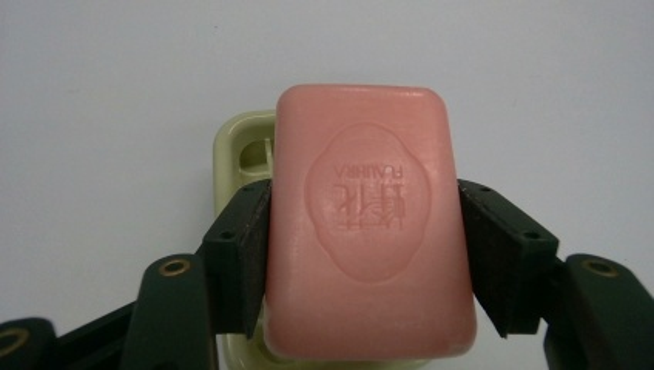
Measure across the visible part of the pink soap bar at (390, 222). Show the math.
Actual size ≈ 4.8 cm
Edges: (270, 222), (461, 222)
Size in pixels = 461 - 270 = 191 px
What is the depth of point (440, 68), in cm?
23.6
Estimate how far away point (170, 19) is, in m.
0.234
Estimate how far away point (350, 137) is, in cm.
8.9
